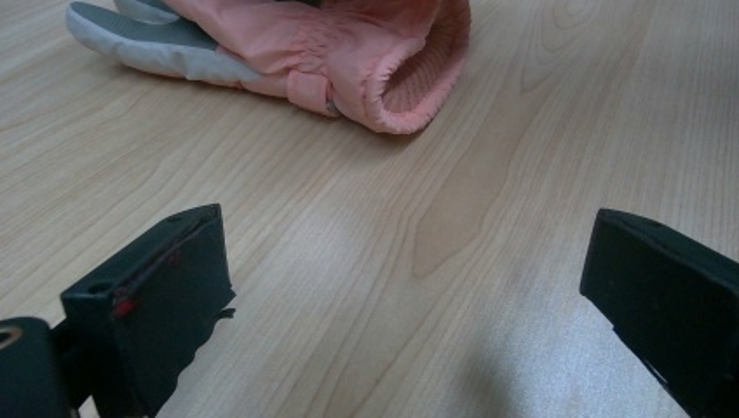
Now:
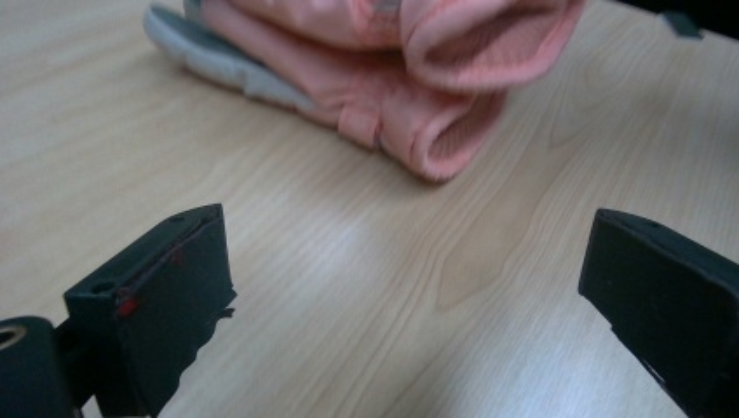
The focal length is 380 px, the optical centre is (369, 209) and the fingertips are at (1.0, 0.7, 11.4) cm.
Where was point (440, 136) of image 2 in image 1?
[393, 80]
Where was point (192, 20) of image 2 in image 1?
[124, 11]
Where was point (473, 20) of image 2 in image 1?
out of view
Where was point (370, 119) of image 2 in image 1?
[319, 79]
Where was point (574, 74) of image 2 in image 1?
[540, 13]
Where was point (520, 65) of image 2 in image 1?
out of view
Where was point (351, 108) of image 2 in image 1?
[297, 72]
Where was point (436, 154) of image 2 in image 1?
[395, 104]
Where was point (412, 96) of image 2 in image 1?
[358, 42]
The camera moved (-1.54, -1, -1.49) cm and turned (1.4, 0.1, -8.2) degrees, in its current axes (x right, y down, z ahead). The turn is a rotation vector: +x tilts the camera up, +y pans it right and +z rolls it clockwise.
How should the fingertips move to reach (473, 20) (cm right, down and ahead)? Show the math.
Match in image 1: out of view, so can't triangulate
Depth ≈ 14.0 cm
Right of the camera = (x - centre x) · depth / focal length = (473 - 369) · 14.0 / 380 = 3.8 cm
Down from the camera = (y - centre y) · depth / focal length = (20 - 209) · 14.0 / 380 = -7.0 cm
From the fingertips = (right, down, depth) - fingertips = (3.8, -7.0, 14.0) - (1.0, 0.7, 11.4) = (2.8, -7.7, 2.6) cm
Between the fingers? no
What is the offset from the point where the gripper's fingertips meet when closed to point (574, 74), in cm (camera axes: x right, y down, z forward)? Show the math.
Match in image 1: (540, 13)
Lens distortion: small
With the camera's turn undone = (540, 13) rotated by (-1.4, -0.1, 8.2) degrees = (562, 51)
Shift in y = 51 - 74 = -23 px
Pixels from centre = 51 - 209 = -158 px
Depth = (focal length · move down - pixels from centre · move ahead) / shift = (380 · (-1) - (-158) · (-1.49)) / (-23) = (-380 - 235.42) / (-23) = -615.42 / (-23) = 26.8 cm
Right of the camera = (x - centre x) · depth / focal length = (574 - 369) · 26.8 / 380 = 14.5 cm
Down from the camera = (y - centre y) · depth / focal length = (74 - 209) · 26.8 / 380 = -9.5 cm
From the fingertips = (right, down, depth) - fingertips = (14.5, -9.5, 26.8) - (1.0, 0.7, 11.4) = (13.5, -10.2, 15.4) cm
Between the fingers? no
